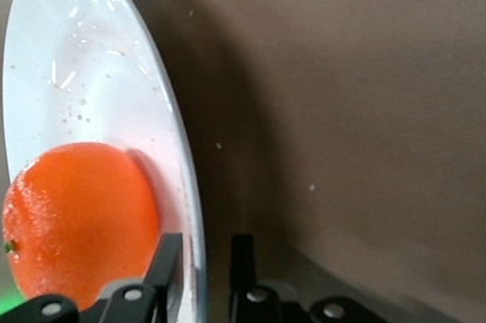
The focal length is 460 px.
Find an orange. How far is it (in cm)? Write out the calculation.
Position in the image: (78, 213)
Edge pixels: (5, 244), (155, 206)
Span in the image = sqrt((155 - 5)^2 + (244 - 206)^2) = 155 px
Actual span: about 6.6 cm
Distance = focal length * actual span / span in the image = 460 * 6.6 / 155 = 19.6 cm
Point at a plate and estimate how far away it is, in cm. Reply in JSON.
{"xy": [84, 74], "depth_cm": 25.9}
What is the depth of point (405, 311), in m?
0.126
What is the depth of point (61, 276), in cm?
18.2
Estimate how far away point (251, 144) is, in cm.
16.7
